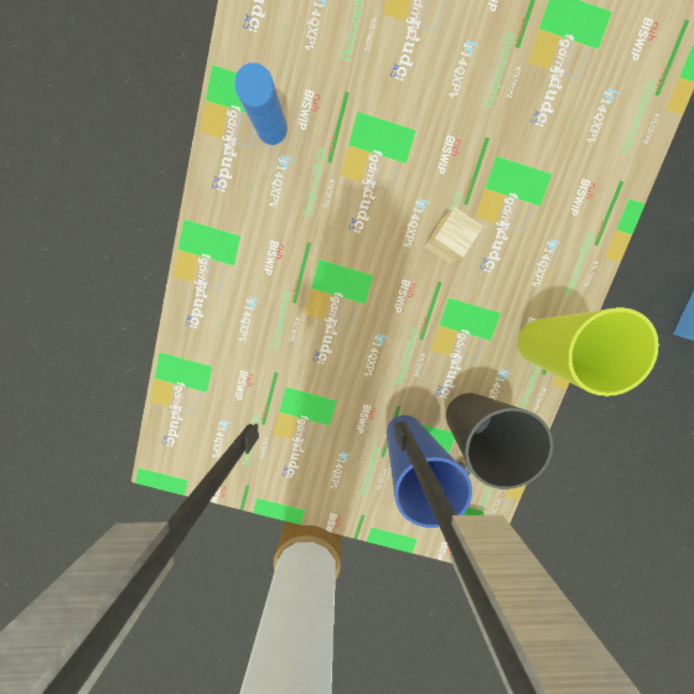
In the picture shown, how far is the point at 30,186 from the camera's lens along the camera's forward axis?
2.867ft

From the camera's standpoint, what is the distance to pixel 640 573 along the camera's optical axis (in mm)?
1092

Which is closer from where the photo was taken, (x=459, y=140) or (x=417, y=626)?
(x=459, y=140)

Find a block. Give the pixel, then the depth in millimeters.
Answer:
[454, 236], 262 millimeters

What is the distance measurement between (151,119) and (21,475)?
146.1 cm

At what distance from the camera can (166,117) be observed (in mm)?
843

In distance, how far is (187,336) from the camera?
31.3 centimetres

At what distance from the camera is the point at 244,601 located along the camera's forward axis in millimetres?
1113

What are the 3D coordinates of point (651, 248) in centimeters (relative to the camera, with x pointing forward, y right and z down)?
(90.2, 108.9, -35.3)

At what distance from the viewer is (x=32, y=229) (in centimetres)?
89.4

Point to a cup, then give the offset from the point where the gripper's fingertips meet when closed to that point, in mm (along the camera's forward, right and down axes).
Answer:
(410, 486), offset (123, 79, 100)

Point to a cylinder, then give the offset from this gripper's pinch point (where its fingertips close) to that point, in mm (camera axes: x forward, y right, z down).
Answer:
(262,102), offset (85, -65, -268)

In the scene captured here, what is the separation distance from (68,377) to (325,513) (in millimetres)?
1217

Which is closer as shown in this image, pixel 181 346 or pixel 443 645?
pixel 181 346

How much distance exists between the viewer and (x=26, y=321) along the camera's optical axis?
939mm

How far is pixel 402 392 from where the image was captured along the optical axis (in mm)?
323

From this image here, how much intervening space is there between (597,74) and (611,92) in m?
0.024

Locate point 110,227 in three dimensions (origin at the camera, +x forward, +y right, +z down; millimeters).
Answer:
(893, -836, -424)

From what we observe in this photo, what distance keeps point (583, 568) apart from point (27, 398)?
238.7 cm

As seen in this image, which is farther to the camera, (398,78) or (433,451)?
(398,78)
